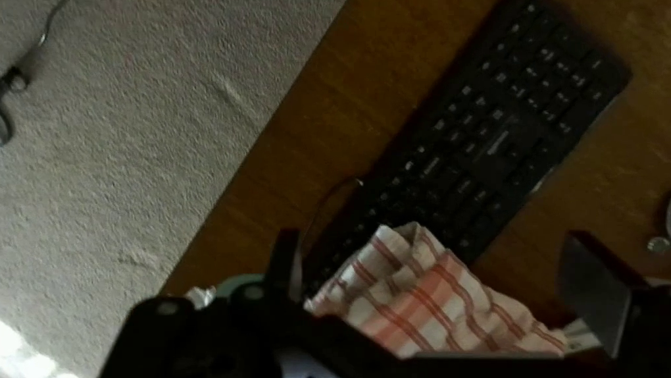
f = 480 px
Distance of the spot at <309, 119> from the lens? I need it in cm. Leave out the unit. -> 47
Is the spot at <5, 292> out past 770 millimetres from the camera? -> yes
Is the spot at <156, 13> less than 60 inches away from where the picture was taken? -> yes
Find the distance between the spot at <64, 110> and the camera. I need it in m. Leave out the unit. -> 1.24
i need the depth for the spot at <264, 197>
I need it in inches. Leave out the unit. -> 19
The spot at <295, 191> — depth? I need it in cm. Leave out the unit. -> 49
